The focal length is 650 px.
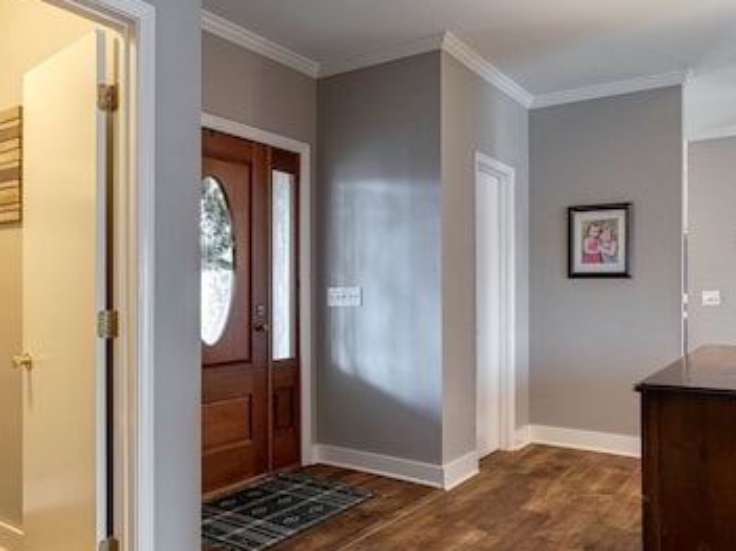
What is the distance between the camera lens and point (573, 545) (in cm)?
313

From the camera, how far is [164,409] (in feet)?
6.86

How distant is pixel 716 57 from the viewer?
449 centimetres

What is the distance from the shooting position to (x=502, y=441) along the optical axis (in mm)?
4901

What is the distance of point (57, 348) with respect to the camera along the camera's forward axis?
86.4 inches

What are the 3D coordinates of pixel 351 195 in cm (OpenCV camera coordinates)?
(-13, -52, 429)

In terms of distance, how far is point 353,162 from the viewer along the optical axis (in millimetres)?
4279

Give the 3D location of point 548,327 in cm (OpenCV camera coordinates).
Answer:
(132, 39, 515)

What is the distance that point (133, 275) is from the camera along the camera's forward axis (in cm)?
199

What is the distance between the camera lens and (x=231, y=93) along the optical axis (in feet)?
12.3

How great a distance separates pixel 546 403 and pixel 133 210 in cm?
393

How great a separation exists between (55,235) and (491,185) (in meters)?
3.30

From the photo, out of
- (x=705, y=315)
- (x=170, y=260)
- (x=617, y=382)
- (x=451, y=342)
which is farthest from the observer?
(x=705, y=315)

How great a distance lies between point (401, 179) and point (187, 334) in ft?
7.24

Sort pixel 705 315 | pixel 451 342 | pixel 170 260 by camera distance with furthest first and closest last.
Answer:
pixel 705 315 > pixel 451 342 > pixel 170 260

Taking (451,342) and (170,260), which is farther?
(451,342)

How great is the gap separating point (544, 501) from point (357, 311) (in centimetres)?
152

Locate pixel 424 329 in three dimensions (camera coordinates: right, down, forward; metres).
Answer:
(0.32, 0.32, 3.99)

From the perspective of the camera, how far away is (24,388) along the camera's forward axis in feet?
7.88

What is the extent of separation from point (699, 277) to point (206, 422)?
517cm

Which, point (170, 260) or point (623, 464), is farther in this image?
point (623, 464)

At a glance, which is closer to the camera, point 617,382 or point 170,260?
point 170,260

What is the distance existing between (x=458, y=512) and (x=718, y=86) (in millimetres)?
3758
